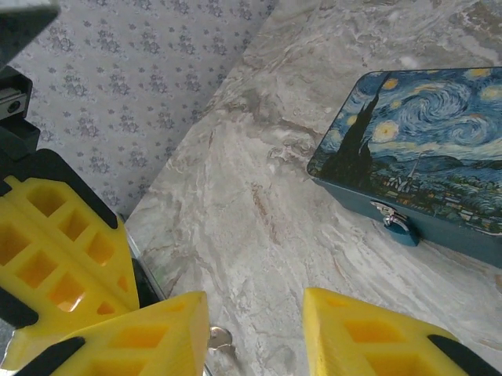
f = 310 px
Query: What are the components, in inches, of the vector that starts at the fingertips and ends at the tiny bluish padlock? Use camera axes x right, y down, z forward.
Result: (5.0, 0.1, 6.7)
